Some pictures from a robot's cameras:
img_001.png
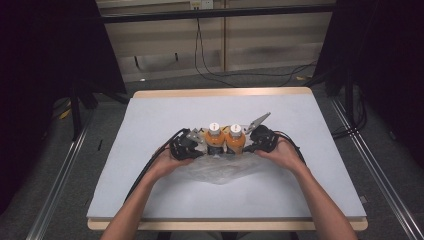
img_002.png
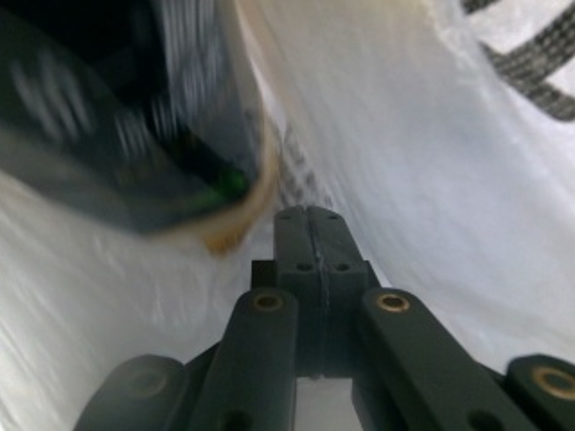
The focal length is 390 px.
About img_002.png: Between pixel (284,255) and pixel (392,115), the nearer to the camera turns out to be pixel (284,255).
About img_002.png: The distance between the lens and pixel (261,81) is 6.2 in.
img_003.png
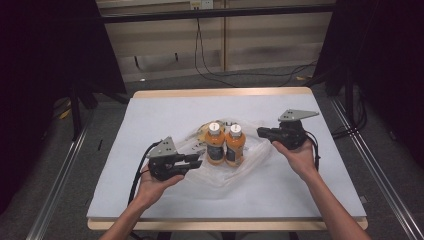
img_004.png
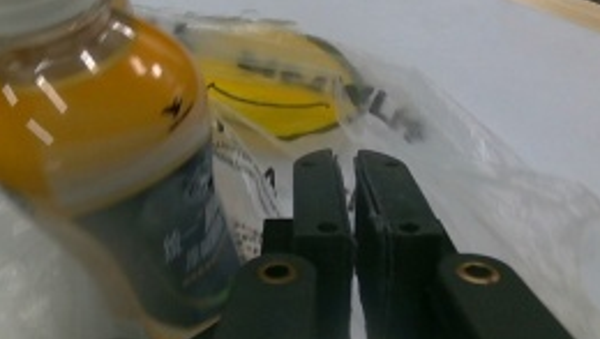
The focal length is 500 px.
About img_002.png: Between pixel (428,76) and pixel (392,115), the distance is 0.8 in.
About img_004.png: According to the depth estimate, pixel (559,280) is 8.5 in from the camera.
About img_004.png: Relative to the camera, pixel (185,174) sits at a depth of 5.2 in.
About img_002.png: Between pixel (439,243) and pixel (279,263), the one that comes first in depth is pixel (279,263).
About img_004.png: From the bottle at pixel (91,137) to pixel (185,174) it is 1.1 in.
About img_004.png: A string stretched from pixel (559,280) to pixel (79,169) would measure 7.8 in.
